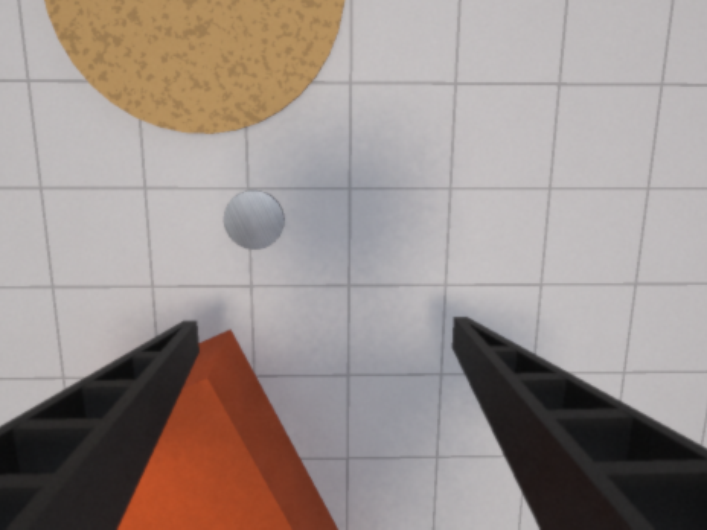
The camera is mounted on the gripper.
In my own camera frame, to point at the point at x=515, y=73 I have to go up.
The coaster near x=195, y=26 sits 10 cm from the gripper's fingertips.
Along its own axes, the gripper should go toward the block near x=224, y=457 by 3 cm to the left and 4 cm down.
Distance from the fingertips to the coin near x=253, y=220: 5 cm.
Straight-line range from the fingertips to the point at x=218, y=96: 8 cm.
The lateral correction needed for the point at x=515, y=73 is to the right.
